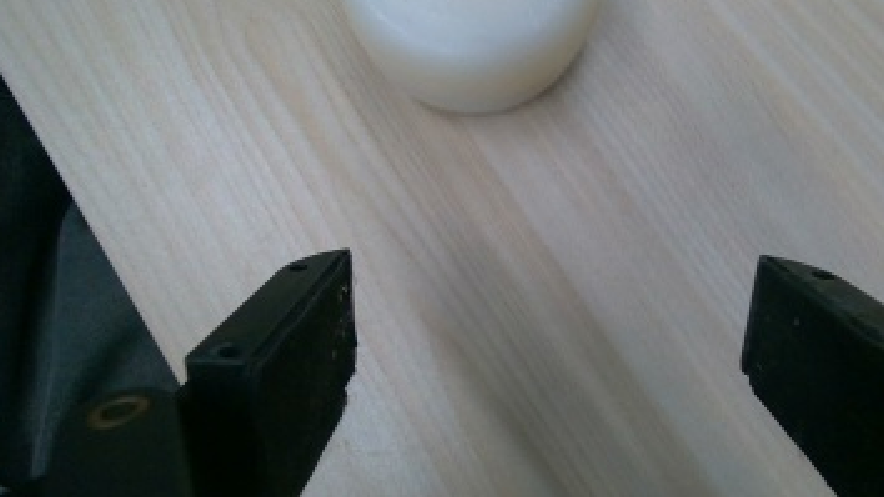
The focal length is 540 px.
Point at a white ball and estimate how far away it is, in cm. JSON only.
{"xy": [468, 11], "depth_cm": 12.1}
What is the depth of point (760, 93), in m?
0.155
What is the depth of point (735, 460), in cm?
14.5
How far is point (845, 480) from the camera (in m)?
0.073
